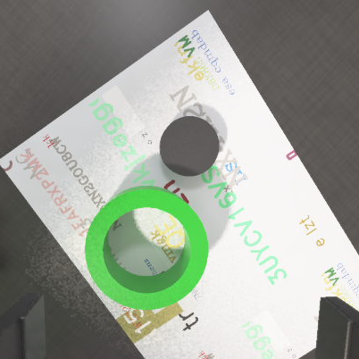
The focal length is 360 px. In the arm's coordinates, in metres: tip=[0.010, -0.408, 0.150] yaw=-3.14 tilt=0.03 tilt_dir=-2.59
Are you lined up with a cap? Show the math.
Cap: at (189, 145)
Where the gripper would land: (157, 219)
Offset right in the image ≈ 0.028 m
Offset up in the image ≈ 0.071 m
Image right, in the arm's axes = (cos(yaw), sin(yaw)) = (cos(-3.14), sin(-3.14)) = (-1.000, -0.002)
Image up, in the arm's axes = (-sin(yaw), cos(yaw)) = (0.002, -1.000)
Move = offset right × image right + offset up × image up = 0.028 × (-1.000, -0.002) + 0.071 × (0.002, -1.000) = (-0.028, -0.071) m
New position = tip + move = (0.010, -0.408) + (-0.028, -0.071) = (-0.018, -0.479) m
Distance to move = √((-0.028)² + (-0.071)²) = 0.076 m
Lined up (within 0.02 m)? 0.076 ≥ 0.02, so no
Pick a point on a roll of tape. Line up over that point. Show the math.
Roll of tape: at (153, 285)
Where the gripper would land: (157, 219)
Offset right in the image ≈ -0.004 m
Offset up in the image ≈ -0.057 m
Image right, in the arm's axes = (cos(yaw), sin(yaw)) = (cos(-3.14), sin(-3.14)) = (-1.000, -0.002)
Image up, in the arm's axes = (-sin(yaw), cos(yaw)) = (0.002, -1.000)
Move = offset right × image right + offset up × image up = -0.004 × (-1.000, -0.002) + (-0.057) × (0.002, -1.000) = (0.004, 0.057) m
New position = tip + move = (0.010, -0.408) + (0.004, 0.057) = (0.014, -0.351) m
Distance to move = √(0.004² + 0.057²) = 0.057 m
Lined up to begin with (within 0.02 m)? 0.057 ≥ 0.02, so no
